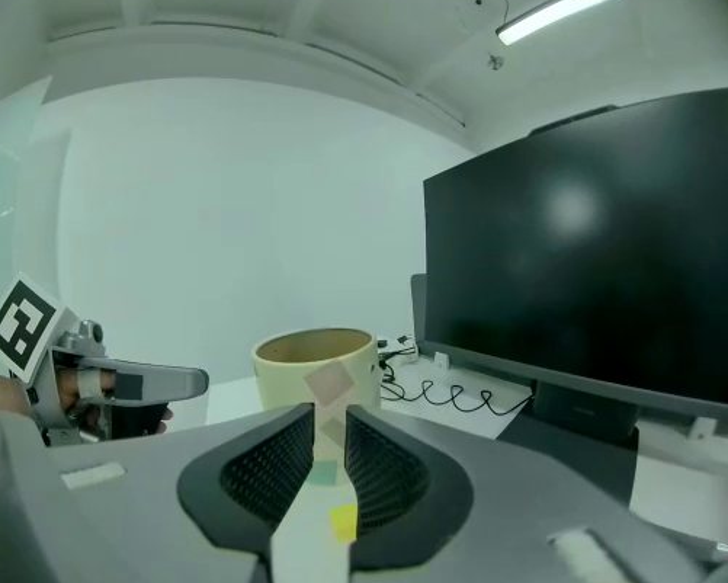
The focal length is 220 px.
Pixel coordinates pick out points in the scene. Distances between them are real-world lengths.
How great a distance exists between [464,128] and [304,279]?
3.307 m

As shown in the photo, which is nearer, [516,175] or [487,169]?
[516,175]

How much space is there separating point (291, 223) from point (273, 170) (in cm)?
35.8

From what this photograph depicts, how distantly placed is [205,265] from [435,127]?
295.7 centimetres

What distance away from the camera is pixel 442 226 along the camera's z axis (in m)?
0.363

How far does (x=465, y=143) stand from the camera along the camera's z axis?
2719mm

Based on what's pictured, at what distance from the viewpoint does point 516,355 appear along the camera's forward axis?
0.856ft

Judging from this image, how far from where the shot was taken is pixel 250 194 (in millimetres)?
1114

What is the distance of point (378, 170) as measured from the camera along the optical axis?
5.322 feet

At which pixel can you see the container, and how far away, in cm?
(316, 368), 21.2 cm

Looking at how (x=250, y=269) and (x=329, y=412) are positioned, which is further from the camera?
(x=250, y=269)

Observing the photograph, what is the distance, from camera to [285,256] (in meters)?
1.219

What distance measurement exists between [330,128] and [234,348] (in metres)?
1.638

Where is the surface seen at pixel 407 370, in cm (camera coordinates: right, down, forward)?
(12.1, 21.1, 57.2)

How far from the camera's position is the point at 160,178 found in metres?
0.827

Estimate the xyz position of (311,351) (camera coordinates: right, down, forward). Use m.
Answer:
(-0.092, 0.106, 0.372)

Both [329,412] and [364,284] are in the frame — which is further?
[364,284]

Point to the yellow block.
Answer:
(343,522)

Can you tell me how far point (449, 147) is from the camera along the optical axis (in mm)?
2220
